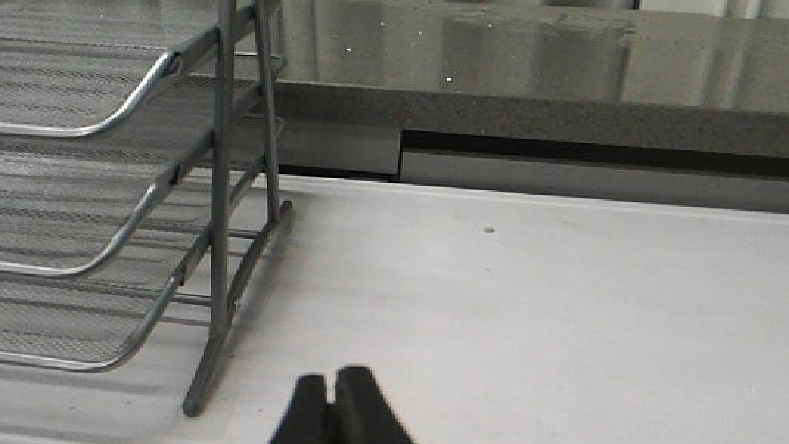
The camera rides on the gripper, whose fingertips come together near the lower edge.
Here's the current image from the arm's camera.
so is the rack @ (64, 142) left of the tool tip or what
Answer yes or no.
Yes

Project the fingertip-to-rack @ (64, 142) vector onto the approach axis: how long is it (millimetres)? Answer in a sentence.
Counting only the direction the gripper points, the rack @ (64, 142) is ahead of the jaw tips by 215 mm.

